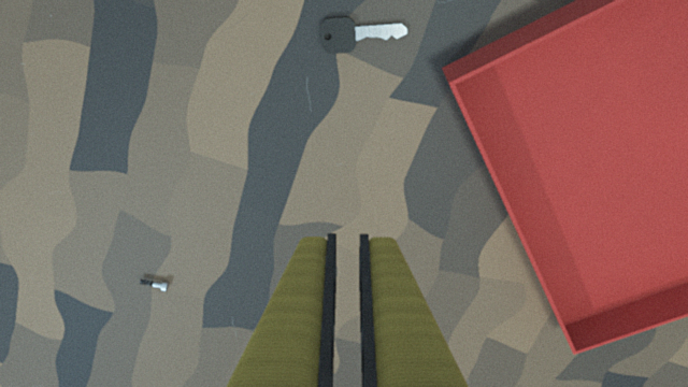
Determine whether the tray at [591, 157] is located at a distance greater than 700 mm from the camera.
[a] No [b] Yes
a
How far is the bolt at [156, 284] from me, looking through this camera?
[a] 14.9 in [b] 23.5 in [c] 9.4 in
a
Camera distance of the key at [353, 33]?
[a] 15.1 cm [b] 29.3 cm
b
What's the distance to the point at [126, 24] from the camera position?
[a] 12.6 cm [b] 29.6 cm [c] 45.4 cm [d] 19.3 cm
b
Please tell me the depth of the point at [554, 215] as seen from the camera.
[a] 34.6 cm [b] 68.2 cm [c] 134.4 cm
a
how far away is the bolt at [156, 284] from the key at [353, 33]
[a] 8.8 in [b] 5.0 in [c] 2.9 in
a
